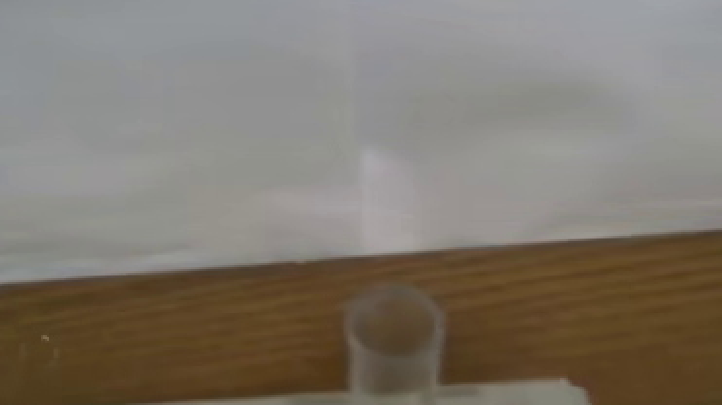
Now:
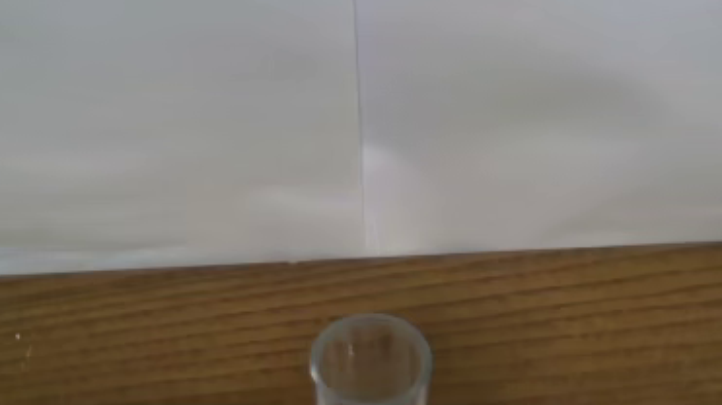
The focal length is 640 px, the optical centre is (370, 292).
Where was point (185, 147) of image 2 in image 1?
[200, 156]
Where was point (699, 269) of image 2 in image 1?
[680, 257]
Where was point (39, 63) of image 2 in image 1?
[66, 83]
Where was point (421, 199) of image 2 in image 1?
[419, 199]
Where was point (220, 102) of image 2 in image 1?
[233, 114]
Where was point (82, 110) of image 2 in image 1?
[105, 125]
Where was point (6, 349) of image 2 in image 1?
[35, 350]
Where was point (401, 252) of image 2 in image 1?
[402, 249]
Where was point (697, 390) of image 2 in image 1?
[680, 367]
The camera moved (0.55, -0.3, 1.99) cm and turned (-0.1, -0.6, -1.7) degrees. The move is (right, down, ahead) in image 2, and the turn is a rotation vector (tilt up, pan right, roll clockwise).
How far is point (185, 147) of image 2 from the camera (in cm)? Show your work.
Same point in image 1: (200, 156)
Lens distortion: small
Without the rotation = (200, 156) rotated by (0.1, 0.6, 1.7) degrees = (211, 150)
Shift in x = 211 - 185 = 26 px
Pixels from centre = 211 - 370 = -159 px
Depth = (focal length × move right - pixels from centre × move ahead) / shift = (640 × 0.55 - (-159) × 1.99) / 26 = (352 - (-316.41)) / 26 = 668.41 / 26 = 25.7 cm
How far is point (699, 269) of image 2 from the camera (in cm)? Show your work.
Same point in image 1: (680, 257)
Lens distortion: small
Without the rotation = (680, 257) rotated by (0.1, 0.6, 1.7) degrees = (689, 265)
Shift in x = 689 - 699 = -10 px
Pixels from centre = 689 - 370 = 319 px
Depth = (focal length × move right - pixels from centre × move ahead) / shift = (640 × 0.55 - 319 × 1.99) / (-10) = (352 - 634.81) / (-10) = -282.81 / (-10) = 28.3 cm
